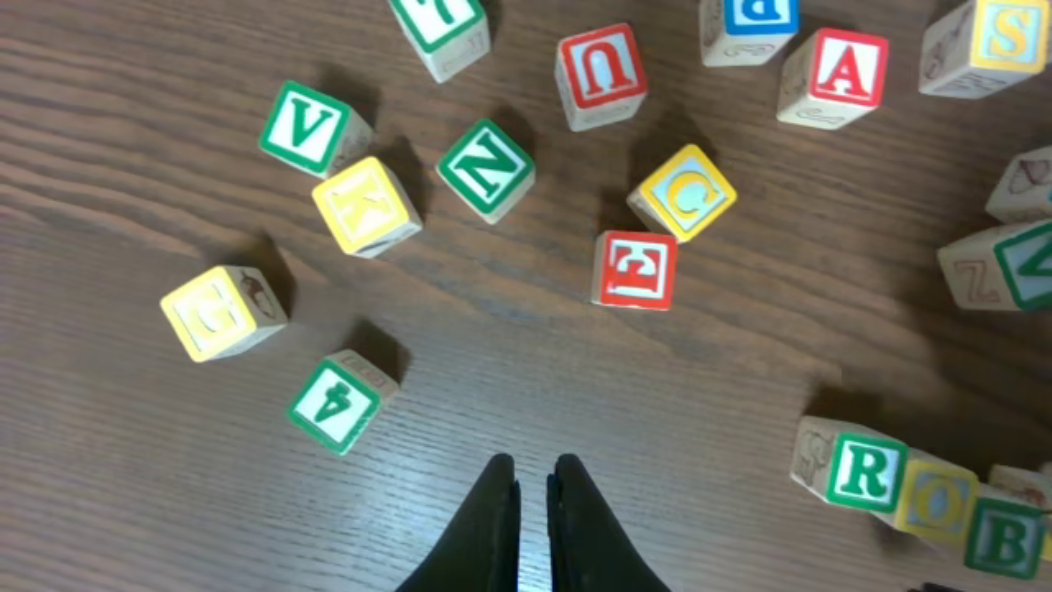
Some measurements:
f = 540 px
How wide is the red-edged block at (x=633, y=278) from the gripper's point of view, in metres? A rough figure will do. Tell me briefly. The span of the red-edged block at (x=633, y=278) from edge to edge is 0.03 metres.
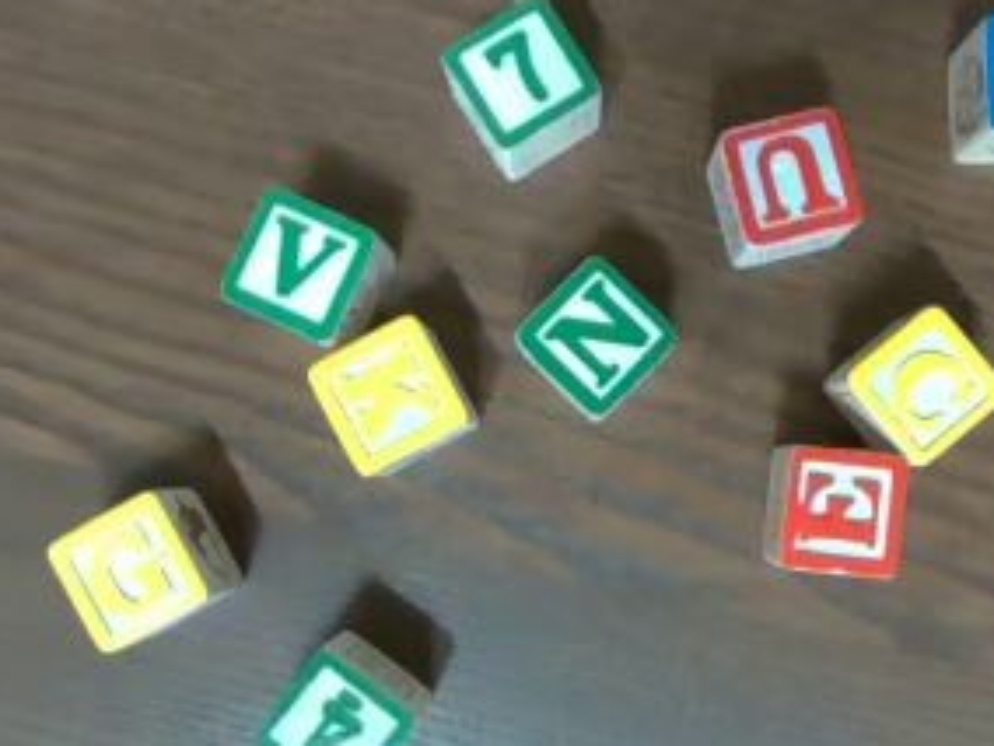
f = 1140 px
How wide is the wooden block at (x=145, y=562) from the gripper's point of view, in metres? A rough figure will do. Tell me briefly. The span of the wooden block at (x=145, y=562) from edge to edge is 0.04 metres.
